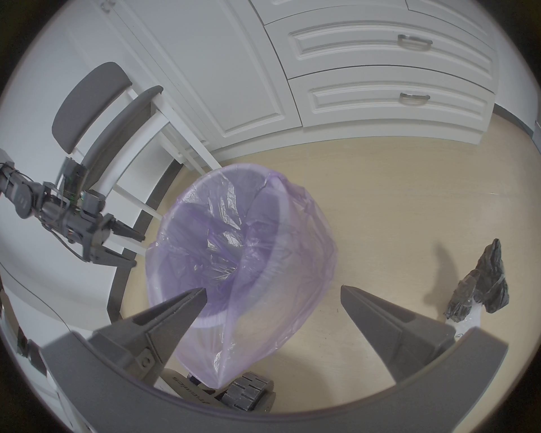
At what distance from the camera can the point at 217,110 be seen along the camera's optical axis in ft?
1.600

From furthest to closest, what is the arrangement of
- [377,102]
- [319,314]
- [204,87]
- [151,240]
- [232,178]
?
[151,240] → [204,87] → [377,102] → [319,314] → [232,178]

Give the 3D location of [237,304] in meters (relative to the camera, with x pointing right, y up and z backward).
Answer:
(-0.027, -0.073, -0.110)

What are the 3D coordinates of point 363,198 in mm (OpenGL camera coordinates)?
(253, 51, -355)

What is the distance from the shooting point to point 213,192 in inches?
10.24

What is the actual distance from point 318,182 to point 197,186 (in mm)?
350

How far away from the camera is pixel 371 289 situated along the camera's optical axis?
0.814ft

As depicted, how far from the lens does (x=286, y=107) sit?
437mm

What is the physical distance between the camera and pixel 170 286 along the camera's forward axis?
17.4 centimetres

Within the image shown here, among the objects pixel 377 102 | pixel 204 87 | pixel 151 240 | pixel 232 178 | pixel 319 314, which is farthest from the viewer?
pixel 151 240

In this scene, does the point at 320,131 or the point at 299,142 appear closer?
the point at 320,131

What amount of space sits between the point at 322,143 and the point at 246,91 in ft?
1.133

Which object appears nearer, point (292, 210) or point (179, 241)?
point (292, 210)

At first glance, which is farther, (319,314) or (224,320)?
(319,314)

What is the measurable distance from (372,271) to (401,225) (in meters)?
0.136

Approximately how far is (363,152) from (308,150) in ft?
0.672

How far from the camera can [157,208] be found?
34.70 inches

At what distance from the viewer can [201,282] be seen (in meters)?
0.241

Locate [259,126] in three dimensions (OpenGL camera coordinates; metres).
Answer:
(-0.041, 0.360, -0.527)

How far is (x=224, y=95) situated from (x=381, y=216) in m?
0.637

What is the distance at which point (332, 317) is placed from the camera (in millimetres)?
253

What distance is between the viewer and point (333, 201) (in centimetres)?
38.9

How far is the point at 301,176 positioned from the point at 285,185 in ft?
1.138
